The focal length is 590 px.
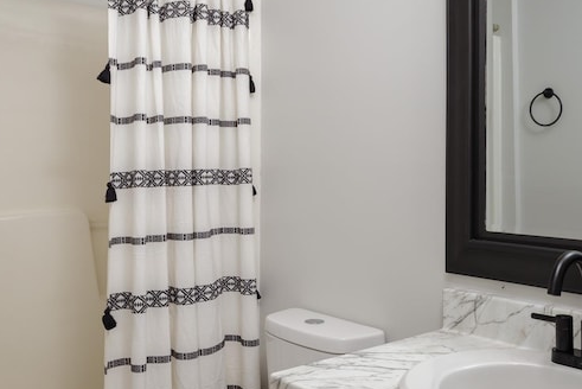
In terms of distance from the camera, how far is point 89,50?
2.37m

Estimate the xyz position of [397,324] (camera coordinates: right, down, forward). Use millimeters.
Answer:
(304, 368, 1675)

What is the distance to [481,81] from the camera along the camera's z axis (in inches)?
56.9

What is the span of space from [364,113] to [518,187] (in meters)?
0.53

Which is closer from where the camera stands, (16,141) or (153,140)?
(153,140)

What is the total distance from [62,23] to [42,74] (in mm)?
216

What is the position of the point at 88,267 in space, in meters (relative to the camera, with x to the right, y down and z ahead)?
(-0.77, 0.28, 2.30)

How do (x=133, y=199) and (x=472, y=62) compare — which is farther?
(x=133, y=199)

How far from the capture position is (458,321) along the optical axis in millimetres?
1482

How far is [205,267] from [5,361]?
0.83 meters

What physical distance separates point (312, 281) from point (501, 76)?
915mm

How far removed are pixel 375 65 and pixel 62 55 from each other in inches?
50.9

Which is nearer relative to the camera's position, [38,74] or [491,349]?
[491,349]

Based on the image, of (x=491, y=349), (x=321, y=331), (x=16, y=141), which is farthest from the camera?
(x=16, y=141)

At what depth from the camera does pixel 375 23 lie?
1704 millimetres

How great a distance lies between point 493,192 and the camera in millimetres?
1448

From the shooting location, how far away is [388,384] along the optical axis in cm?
114

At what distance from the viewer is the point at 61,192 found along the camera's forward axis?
234 centimetres

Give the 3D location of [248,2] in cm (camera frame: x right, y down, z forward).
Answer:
(-15, -66, 200)

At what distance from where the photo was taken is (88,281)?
2296mm

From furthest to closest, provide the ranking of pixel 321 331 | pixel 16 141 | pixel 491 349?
pixel 16 141
pixel 321 331
pixel 491 349

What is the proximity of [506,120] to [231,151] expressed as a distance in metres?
0.92

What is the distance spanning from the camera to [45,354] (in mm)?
2201
